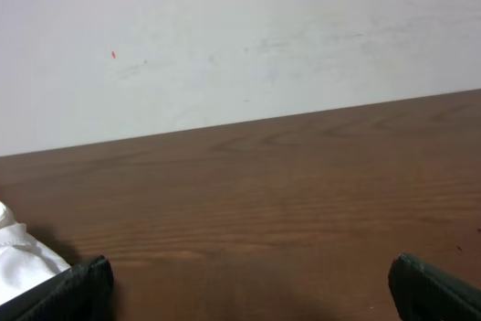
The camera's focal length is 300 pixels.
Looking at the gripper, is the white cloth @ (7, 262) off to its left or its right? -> Left.
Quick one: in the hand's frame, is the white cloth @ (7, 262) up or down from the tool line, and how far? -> 8.4 cm down.
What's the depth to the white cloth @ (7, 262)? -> 21.2 cm.
